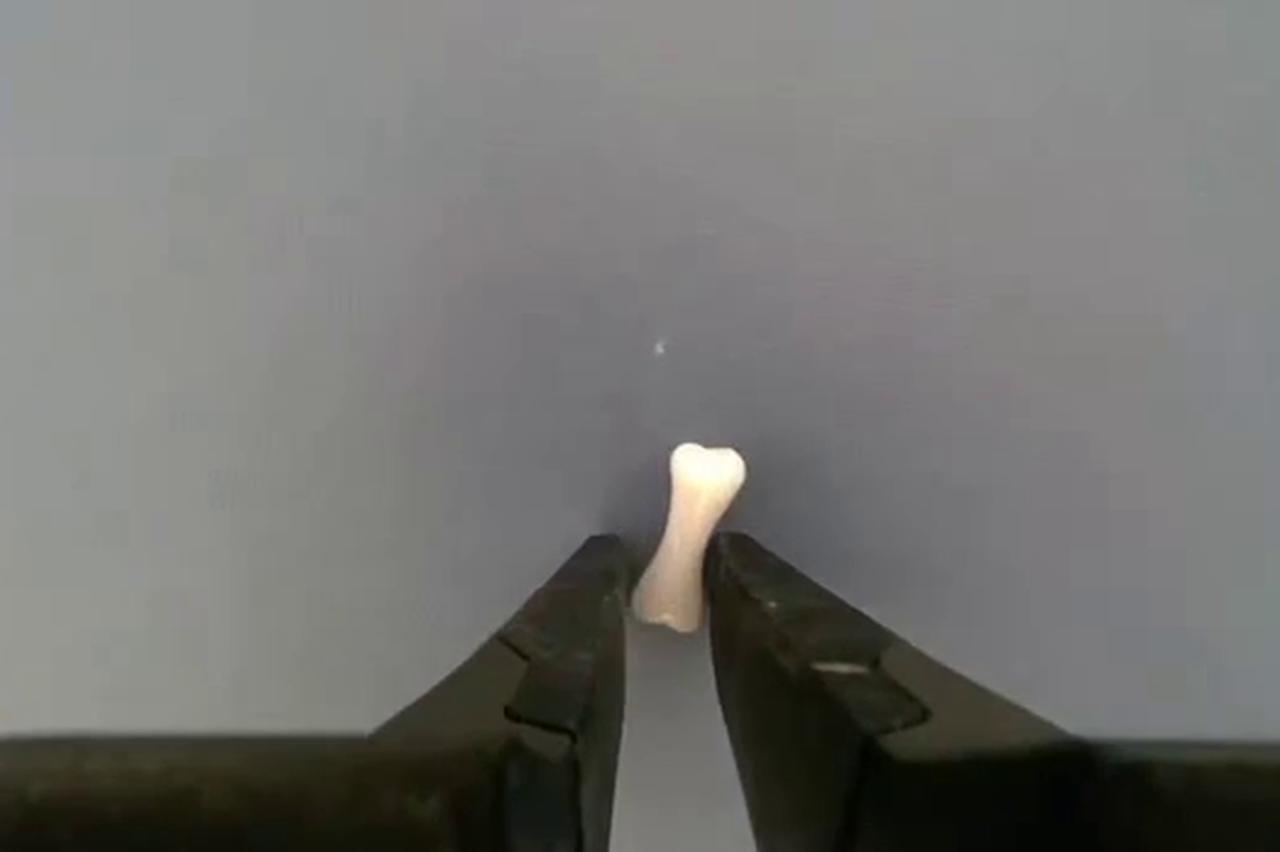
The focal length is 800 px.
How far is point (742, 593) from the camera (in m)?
0.086
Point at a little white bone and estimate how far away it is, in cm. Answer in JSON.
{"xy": [686, 537], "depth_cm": 10.9}
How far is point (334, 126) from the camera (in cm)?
9.9
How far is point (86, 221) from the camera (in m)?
0.102
